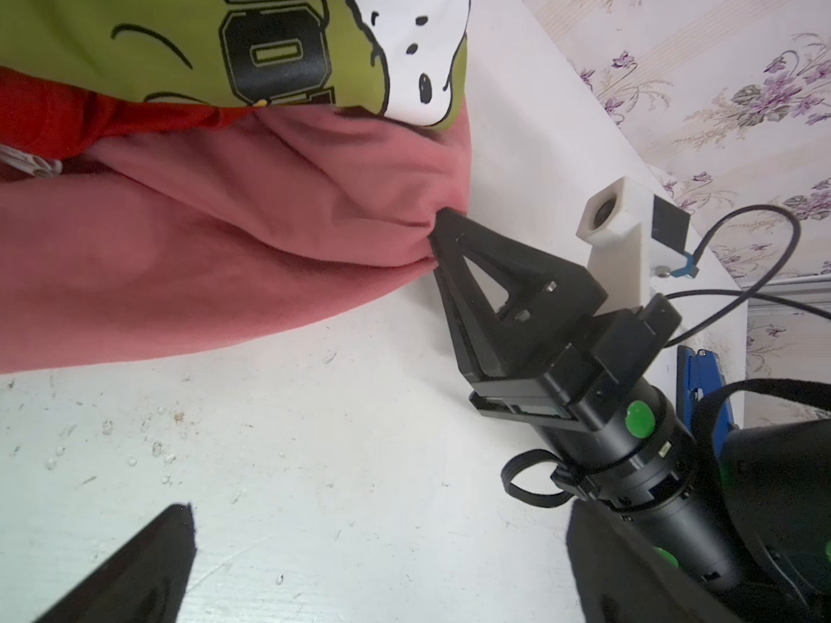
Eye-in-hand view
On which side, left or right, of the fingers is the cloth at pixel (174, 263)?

left

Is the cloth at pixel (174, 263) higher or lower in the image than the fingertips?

higher

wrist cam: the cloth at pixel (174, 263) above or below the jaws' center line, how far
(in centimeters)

up: 2.5

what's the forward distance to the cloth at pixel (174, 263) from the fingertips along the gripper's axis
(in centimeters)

10.1

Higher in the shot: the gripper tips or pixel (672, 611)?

the gripper tips

